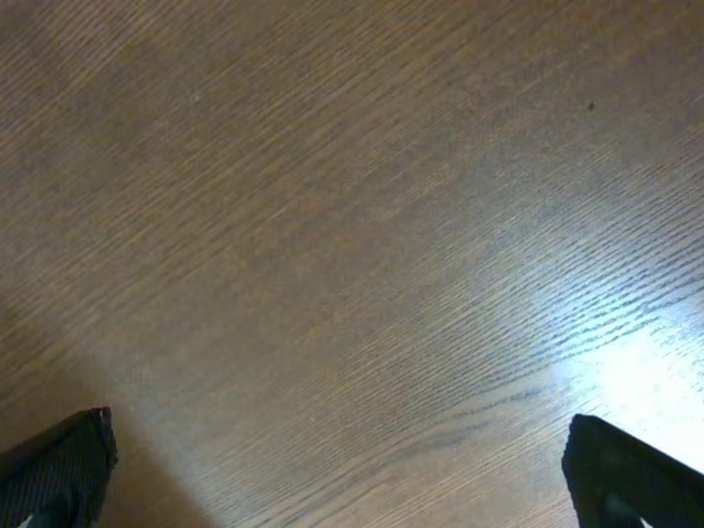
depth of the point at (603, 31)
22.8cm
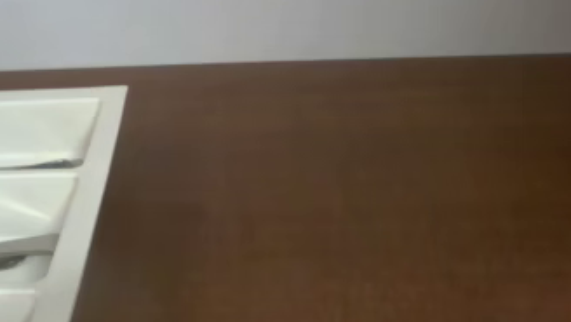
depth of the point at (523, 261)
37.8cm
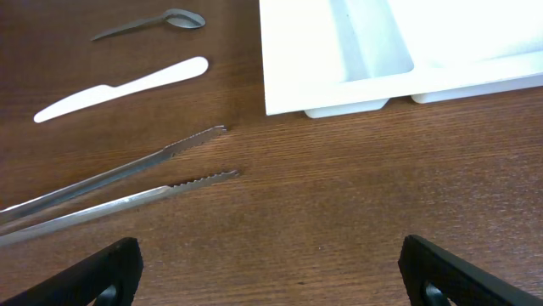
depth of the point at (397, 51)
19.3cm
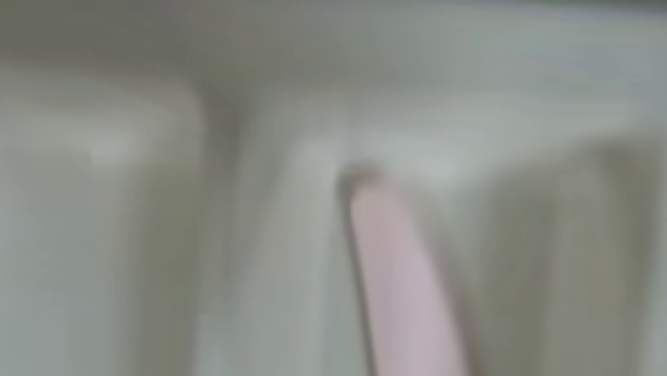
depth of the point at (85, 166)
20.5cm
